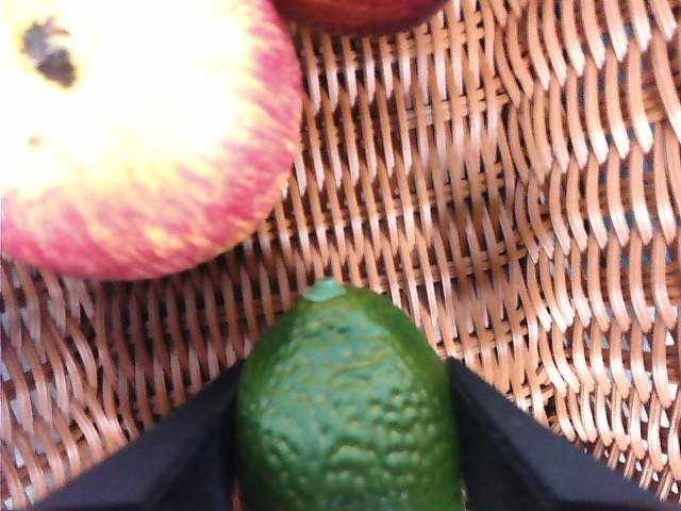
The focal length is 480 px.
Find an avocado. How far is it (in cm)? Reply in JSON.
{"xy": [346, 416], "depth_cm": 8.3}
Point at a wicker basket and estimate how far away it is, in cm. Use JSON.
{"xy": [511, 213], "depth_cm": 14.7}
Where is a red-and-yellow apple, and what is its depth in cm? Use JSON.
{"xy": [129, 139], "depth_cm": 7.4}
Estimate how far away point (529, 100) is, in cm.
13.6
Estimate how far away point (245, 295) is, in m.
0.14
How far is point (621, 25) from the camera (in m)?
0.11
